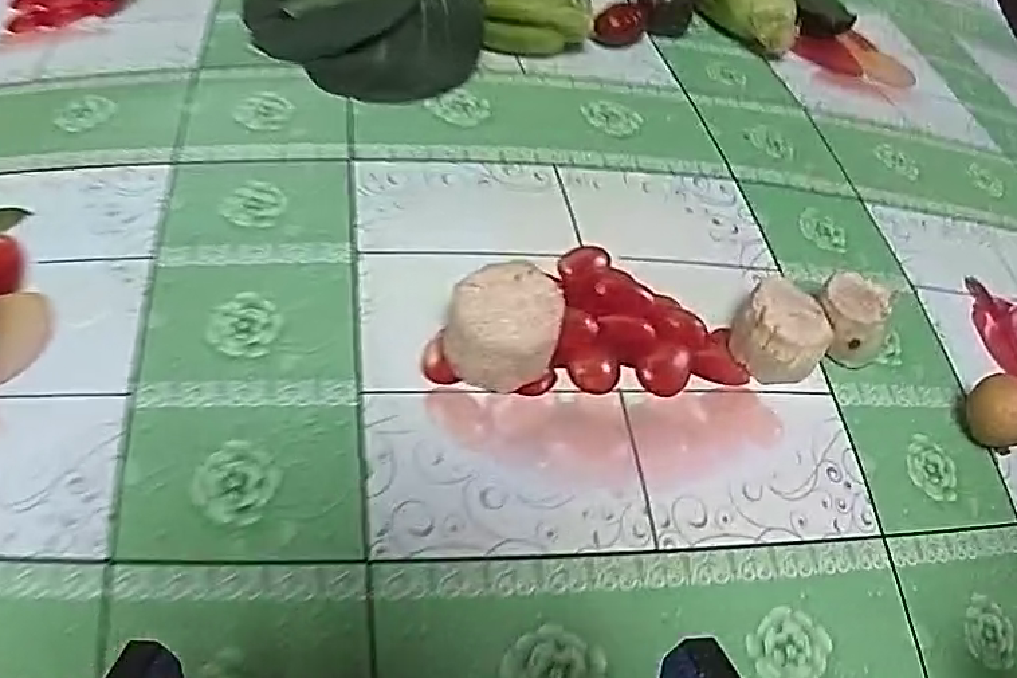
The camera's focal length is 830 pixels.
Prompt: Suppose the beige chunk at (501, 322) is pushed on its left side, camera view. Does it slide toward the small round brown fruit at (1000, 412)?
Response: yes

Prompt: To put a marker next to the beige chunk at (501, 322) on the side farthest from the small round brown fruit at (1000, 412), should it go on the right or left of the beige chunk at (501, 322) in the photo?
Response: left

